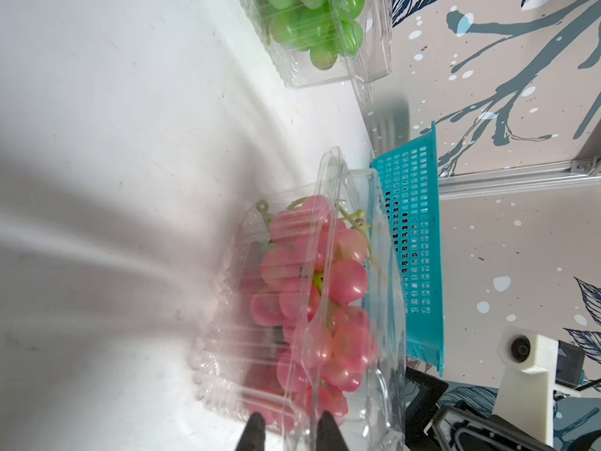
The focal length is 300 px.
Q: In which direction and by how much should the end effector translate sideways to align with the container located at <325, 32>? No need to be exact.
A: Right: 0.02 meters
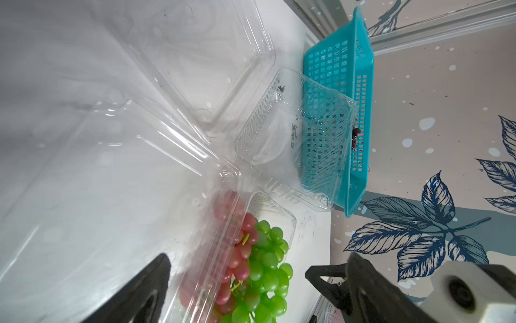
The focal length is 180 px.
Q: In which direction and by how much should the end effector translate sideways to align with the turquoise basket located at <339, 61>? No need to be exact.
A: Right: 0.15 meters
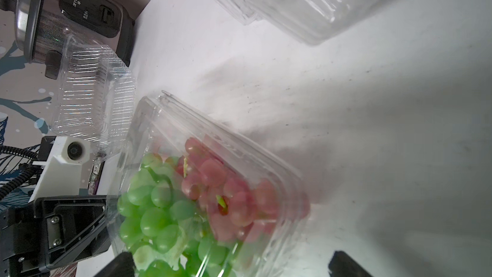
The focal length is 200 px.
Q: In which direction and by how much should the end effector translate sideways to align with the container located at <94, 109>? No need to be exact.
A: Left: 0.23 meters
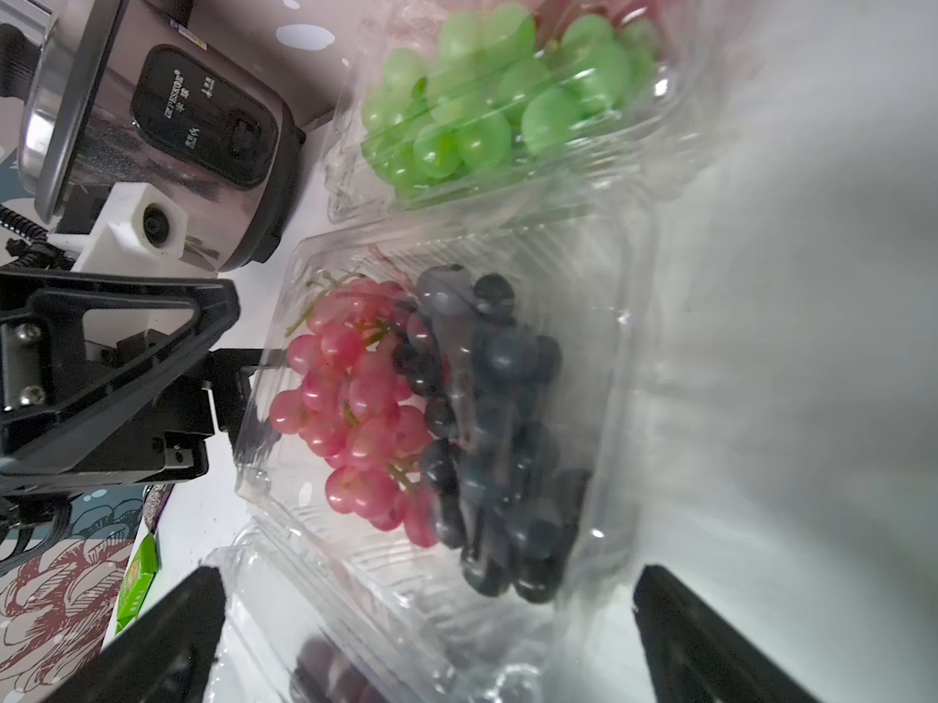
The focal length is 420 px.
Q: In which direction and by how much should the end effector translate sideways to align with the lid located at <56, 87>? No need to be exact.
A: Left: 0.26 meters
